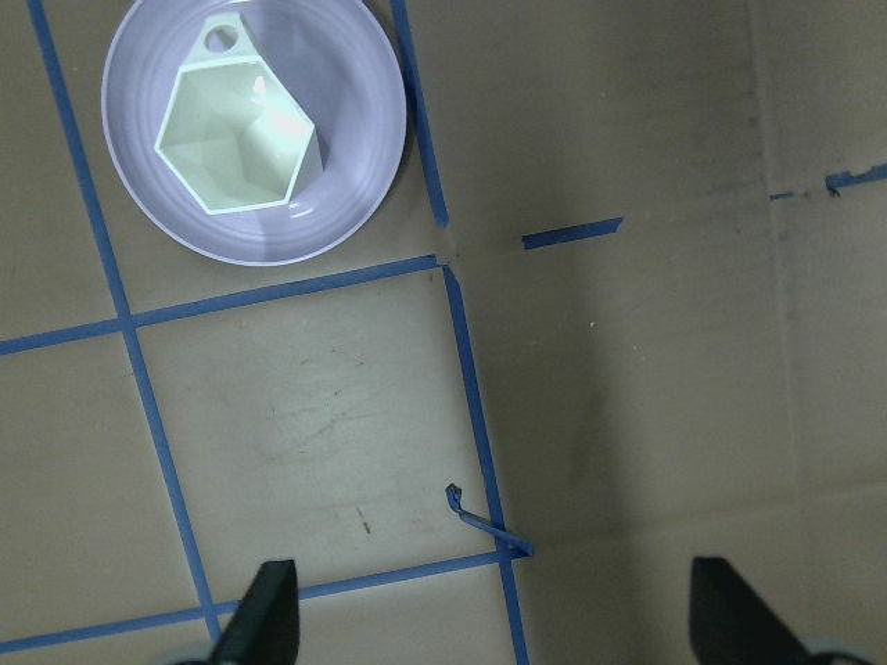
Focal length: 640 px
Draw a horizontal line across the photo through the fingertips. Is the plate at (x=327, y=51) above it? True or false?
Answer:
True
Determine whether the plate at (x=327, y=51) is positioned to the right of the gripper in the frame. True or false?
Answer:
False
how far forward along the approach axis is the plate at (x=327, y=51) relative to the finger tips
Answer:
11.7 inches
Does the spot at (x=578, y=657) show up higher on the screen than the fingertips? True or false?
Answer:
False
